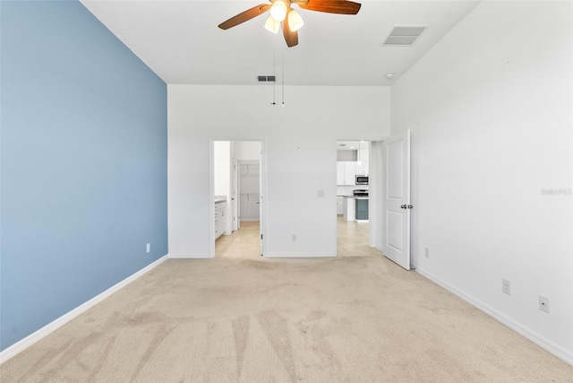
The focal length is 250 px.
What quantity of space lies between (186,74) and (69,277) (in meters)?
2.93

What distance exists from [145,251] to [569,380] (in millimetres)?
4060

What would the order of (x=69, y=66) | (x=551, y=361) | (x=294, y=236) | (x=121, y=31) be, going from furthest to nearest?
(x=294, y=236) → (x=121, y=31) → (x=69, y=66) → (x=551, y=361)

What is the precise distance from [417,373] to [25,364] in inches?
97.3

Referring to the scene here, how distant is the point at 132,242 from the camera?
3.04 m

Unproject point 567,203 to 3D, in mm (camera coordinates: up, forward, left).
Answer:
(-76, 1612, -1835)

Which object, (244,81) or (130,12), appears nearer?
(130,12)

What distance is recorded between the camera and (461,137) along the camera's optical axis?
8.28ft

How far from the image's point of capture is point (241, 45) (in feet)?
9.55

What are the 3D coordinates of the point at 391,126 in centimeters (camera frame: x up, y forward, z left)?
(107, 409, -174)

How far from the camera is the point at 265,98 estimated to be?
405 cm

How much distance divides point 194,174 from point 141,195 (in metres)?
0.93

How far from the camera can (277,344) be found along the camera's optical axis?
1.77m

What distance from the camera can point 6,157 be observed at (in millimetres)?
1656

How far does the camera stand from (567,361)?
1.59 meters

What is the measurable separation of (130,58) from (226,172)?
11.0ft

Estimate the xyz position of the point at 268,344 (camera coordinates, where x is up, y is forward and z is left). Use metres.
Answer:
(-1.10, 1.77, 0.13)

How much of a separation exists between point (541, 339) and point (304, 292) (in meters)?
1.85

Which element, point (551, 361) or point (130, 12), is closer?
point (551, 361)

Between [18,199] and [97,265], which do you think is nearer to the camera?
[18,199]

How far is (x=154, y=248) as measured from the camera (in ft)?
11.8

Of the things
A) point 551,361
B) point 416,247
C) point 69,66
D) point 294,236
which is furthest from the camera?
point 294,236

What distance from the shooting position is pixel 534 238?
1.82 metres
